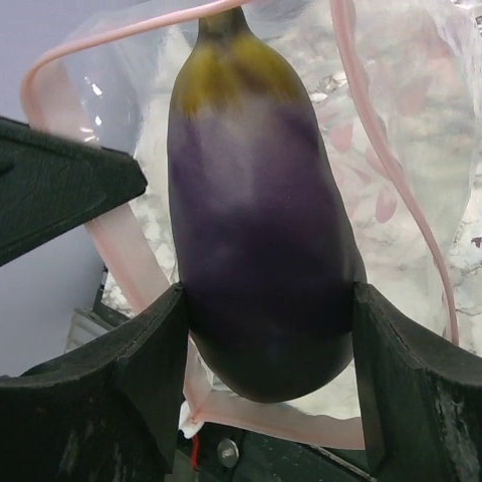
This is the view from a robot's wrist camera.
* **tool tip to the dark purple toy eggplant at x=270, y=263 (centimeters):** 3.0
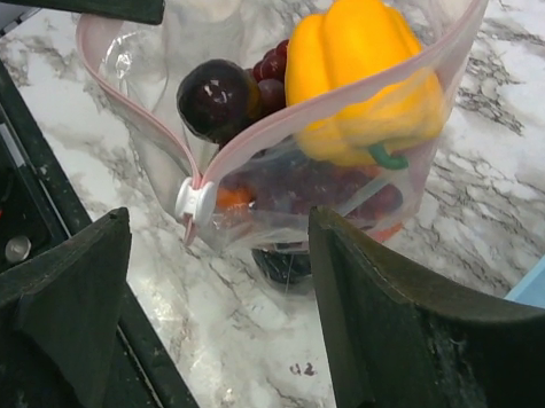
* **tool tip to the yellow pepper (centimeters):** 11.1
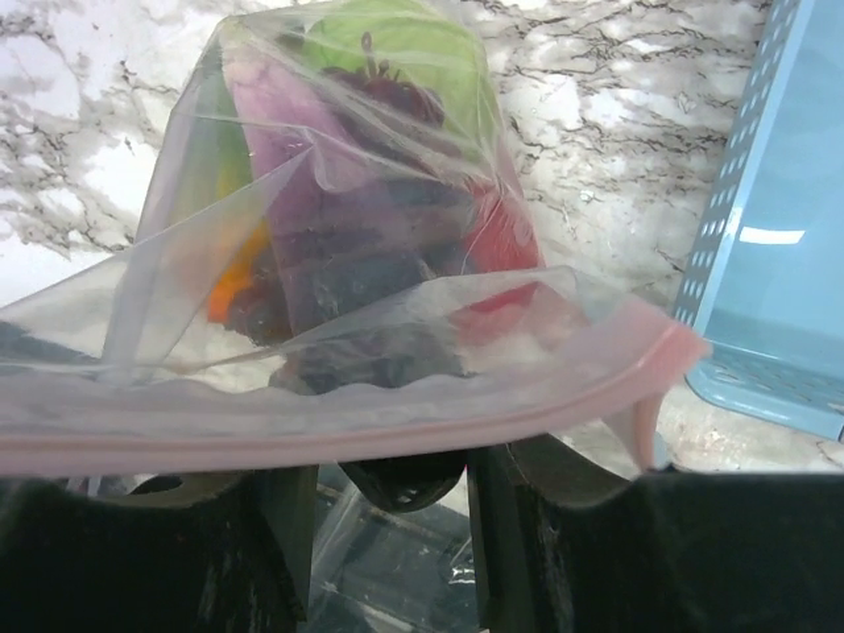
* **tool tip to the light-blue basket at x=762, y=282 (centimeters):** 23.0
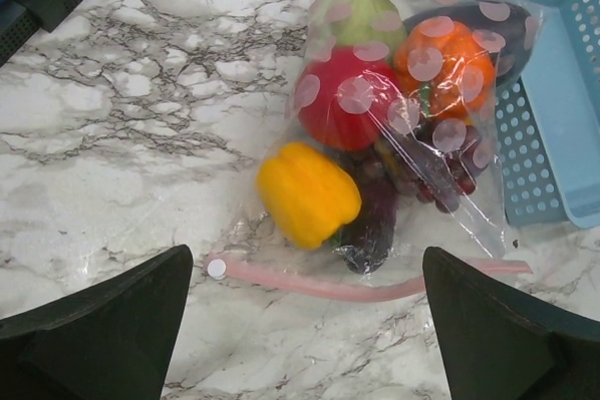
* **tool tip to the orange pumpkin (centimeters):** 20.2
